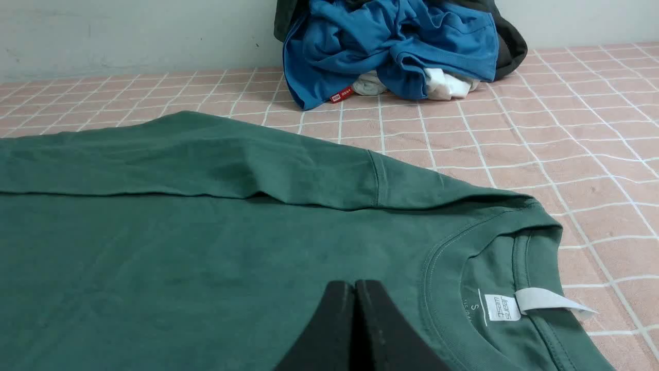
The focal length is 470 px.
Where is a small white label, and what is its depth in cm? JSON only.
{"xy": [502, 304], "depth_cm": 30.7}
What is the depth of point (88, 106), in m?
0.664
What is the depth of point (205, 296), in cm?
33.4
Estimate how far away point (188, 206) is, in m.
0.429
